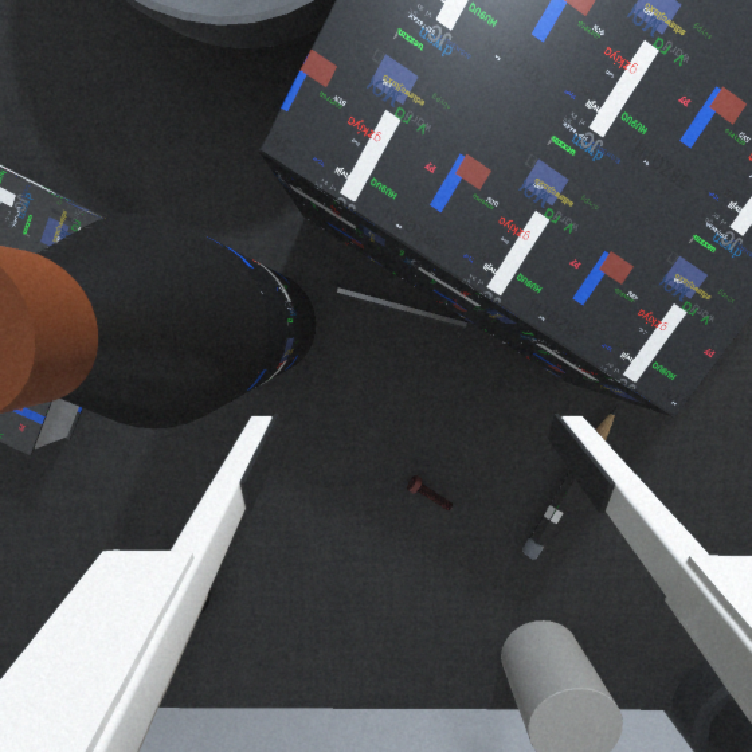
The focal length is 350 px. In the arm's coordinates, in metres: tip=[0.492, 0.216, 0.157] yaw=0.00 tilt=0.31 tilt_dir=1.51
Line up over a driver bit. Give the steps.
Driver bit: at (402, 308)
Spot straight below the gripper: (395, 373)
Offset right in the picture: about 0.003 m
Offset up in the picture: about 0.041 m
Picture right, in the arm's axes = (cos(yaw), sin(yaw)) = (cos(0.00), sin(0.00)) = (1.000, 0.000)
Picture up, in the arm's axes = (-sin(yaw), cos(yaw)) = (0.000, 1.000)
Move = offset right * picture right + offset up * picture up = 0.003 * (1.000, 0.000) + 0.041 * (0.000, 1.000) = (0.003, 0.041) m
Goal = tip + move = (0.492, 0.216) + (0.003, 0.041) = (0.495, 0.257) m
Length of the move = sqrt(0.003^2 + 0.041^2) = 0.041 m
Lined up before the move (within 0.02 m)? 0.041 >= 0.02, so no
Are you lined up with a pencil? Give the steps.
Pencil: at (560, 502)
Spot straight below the gripper: (395, 373)
Offset right in the picture: about 0.107 m
Offset up in the picture: about -0.083 m
Picture right, in the arm's axes = (cos(yaw), sin(yaw)) = (cos(0.00), sin(0.00)) = (1.000, 0.000)
Picture up, in the arm's axes = (-sin(yaw), cos(yaw)) = (0.000, 1.000)
Move = offset right * picture right + offset up * picture up = 0.107 * (1.000, 0.000) + (-0.083) * (0.000, 1.000) = (0.107, -0.083) m
Goal = tip + move = (0.492, 0.216) + (0.107, -0.083) = (0.599, 0.133) m
Length of the move = sqrt(0.107^2 + (-0.083)^2) = 0.135 m
Lined up (within 0.02 m)? 0.135 >= 0.02, so no
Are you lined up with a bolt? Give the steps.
Bolt: at (427, 492)
Spot straight below the gripper: (395, 373)
Offset right in the picture: about 0.021 m
Offset up in the picture: about -0.076 m
Picture right, in the arm's axes = (cos(yaw), sin(yaw)) = (cos(0.00), sin(0.00)) = (1.000, 0.000)
Picture up, in the arm's axes = (-sin(yaw), cos(yaw)) = (0.000, 1.000)
Move = offset right * picture right + offset up * picture up = 0.021 * (1.000, 0.000) + (-0.076) * (0.000, 1.000) = (0.021, -0.076) m
Goal = tip + move = (0.492, 0.216) + (0.021, -0.076) = (0.513, 0.140) m
Length of the move = sqrt(0.021^2 + (-0.076)^2) = 0.079 m
Lined up (within 0.02 m)? 0.079 >= 0.02, so no
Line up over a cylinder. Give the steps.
Cylinder: at (559, 690)
Spot straight below the gripper: (395, 373)
Offset right in the picture: about 0.095 m
Offset up in the picture: about -0.180 m
Picture right, in the arm's axes = (cos(yaw), sin(yaw)) = (cos(0.00), sin(0.00)) = (1.000, 0.000)
Picture up, in the arm's axes = (-sin(yaw), cos(yaw)) = (0.000, 1.000)
Move = offset right * picture right + offset up * picture up = 0.095 * (1.000, 0.000) + (-0.180) * (0.000, 1.000) = (0.095, -0.180) m
Goal = tip + move = (0.492, 0.216) + (0.095, -0.180) = (0.587, 0.036) m
Length of the move = sqrt(0.095^2 + (-0.180)^2) = 0.204 m
Lined up before the move (within 0.02 m)? 0.204 >= 0.02, so no
